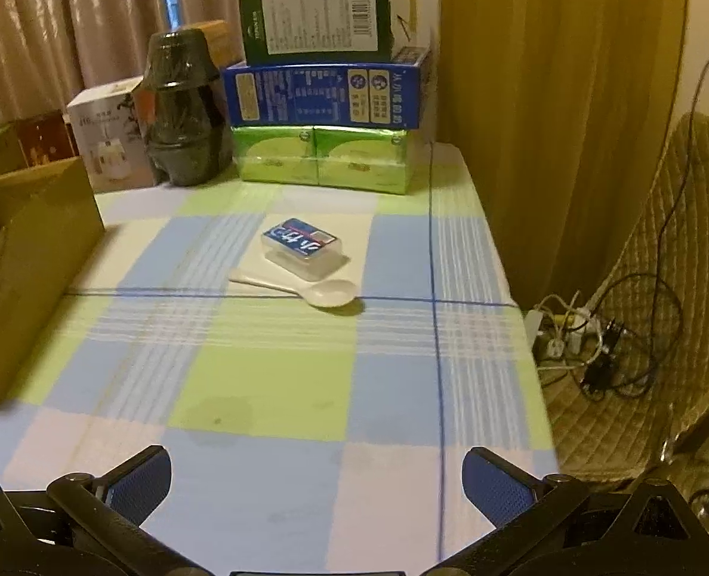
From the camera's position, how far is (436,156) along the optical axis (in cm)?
75.4

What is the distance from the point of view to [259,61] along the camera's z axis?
0.56 metres

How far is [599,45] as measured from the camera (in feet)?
2.15

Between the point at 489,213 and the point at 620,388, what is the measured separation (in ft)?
1.44

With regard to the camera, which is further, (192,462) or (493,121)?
(493,121)

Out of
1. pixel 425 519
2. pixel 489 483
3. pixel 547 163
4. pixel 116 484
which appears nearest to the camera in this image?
pixel 116 484

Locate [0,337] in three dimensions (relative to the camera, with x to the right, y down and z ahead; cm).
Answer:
(-35.9, 3.9, 35.1)

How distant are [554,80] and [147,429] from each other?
83.9cm

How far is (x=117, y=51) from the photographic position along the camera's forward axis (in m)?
1.40

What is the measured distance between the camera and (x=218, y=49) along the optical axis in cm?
59.6

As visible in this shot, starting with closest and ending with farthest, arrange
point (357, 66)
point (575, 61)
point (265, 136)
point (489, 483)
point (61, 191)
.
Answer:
1. point (489, 483)
2. point (61, 191)
3. point (357, 66)
4. point (265, 136)
5. point (575, 61)

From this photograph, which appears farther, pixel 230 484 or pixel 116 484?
pixel 230 484

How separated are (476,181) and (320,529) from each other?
2.433 feet

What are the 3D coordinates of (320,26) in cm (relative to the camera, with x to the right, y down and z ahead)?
(-3.7, -34.9, 52.1)

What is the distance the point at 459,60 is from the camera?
70.7cm

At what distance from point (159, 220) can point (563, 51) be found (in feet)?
2.47

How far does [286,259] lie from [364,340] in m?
0.14

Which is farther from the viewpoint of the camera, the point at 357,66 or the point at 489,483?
the point at 357,66

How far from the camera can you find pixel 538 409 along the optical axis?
1.130 feet

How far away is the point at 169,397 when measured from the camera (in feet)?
1.17

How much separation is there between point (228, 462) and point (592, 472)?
2.022 ft

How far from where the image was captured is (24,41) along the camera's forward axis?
51.65 inches

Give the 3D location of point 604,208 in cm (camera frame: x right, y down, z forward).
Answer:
(54.9, -18.8, 86.6)
